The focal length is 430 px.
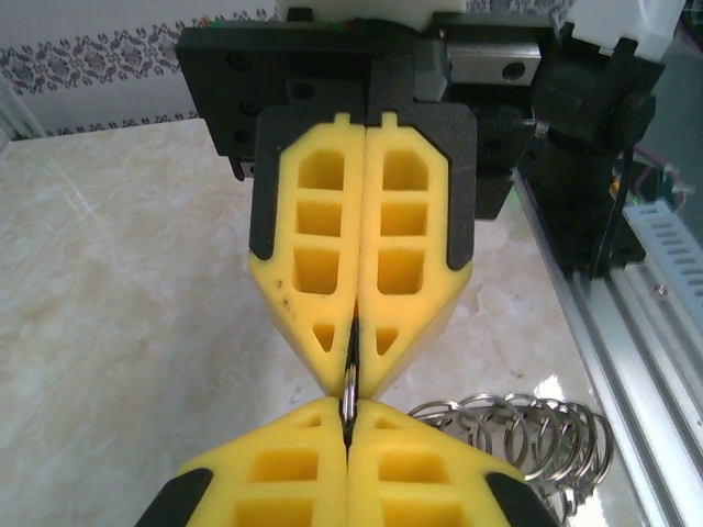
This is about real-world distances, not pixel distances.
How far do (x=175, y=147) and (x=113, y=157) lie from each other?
0.09m

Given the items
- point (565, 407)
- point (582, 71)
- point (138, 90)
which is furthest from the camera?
point (138, 90)

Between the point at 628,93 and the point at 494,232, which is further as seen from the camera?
the point at 494,232

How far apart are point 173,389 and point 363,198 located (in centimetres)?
30.8

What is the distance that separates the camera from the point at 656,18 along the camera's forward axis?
28.4cm

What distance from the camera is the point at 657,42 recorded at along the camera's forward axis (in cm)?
29.1

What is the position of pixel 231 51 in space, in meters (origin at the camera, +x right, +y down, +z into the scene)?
(-0.029, -0.055, 0.109)

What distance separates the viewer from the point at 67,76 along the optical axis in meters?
0.67

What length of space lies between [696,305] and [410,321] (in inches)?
13.82

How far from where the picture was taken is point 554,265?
1.231ft

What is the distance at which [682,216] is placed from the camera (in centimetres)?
39.0

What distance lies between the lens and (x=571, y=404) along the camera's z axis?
0.29m

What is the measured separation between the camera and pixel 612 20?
11.70 inches

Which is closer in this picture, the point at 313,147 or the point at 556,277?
the point at 313,147

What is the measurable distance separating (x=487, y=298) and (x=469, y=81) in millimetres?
266

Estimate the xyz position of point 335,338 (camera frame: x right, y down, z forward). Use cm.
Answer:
(-0.2, 1.6, 9.4)

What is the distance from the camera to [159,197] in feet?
1.70
